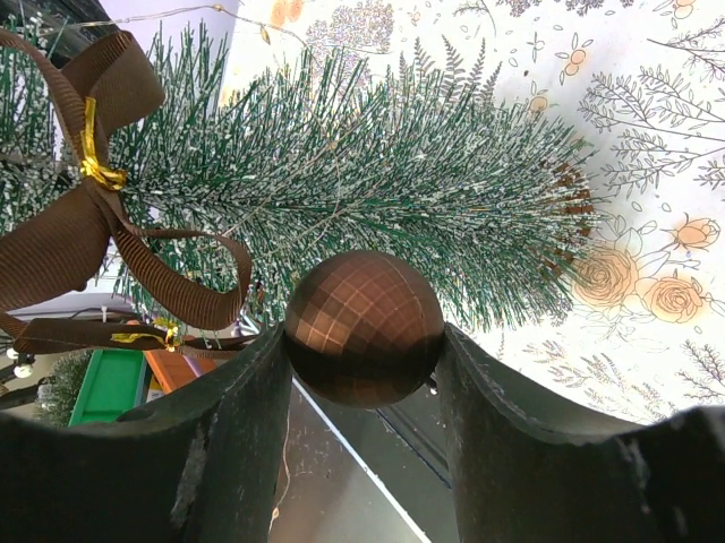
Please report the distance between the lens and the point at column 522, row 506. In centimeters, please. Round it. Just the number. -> 6
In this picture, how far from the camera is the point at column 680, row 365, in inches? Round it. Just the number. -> 10
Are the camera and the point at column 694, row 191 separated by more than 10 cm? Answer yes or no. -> yes
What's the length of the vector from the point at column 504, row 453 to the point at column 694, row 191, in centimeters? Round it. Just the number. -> 25
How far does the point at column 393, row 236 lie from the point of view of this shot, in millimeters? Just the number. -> 200
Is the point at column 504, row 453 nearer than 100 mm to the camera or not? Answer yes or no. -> yes
